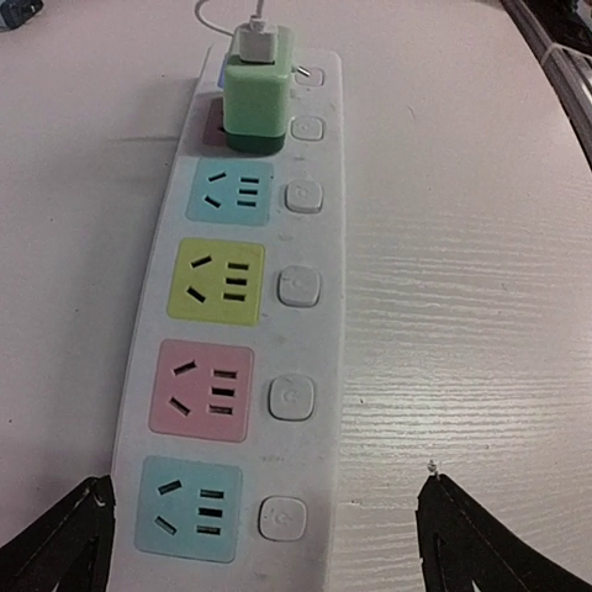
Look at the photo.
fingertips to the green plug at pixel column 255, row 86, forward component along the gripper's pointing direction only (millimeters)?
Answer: 103 millimeters forward.
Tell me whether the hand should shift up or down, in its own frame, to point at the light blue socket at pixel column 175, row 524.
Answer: Go down.
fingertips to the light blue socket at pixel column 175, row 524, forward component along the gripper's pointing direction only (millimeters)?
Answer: 15 millimeters forward.
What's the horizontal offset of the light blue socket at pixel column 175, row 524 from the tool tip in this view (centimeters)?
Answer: Should be 3.0 centimeters left.
